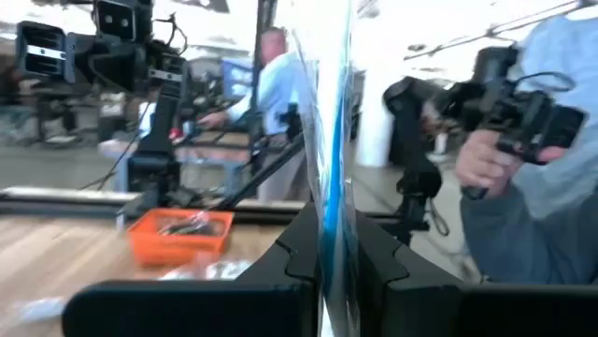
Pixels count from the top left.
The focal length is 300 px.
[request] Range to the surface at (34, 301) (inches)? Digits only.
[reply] 15.1
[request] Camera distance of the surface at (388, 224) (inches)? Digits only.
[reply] 29.4
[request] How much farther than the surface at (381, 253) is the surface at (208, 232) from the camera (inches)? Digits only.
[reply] 19.0
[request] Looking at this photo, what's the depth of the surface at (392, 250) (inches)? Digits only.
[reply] 2.8
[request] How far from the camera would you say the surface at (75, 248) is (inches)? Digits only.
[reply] 20.6
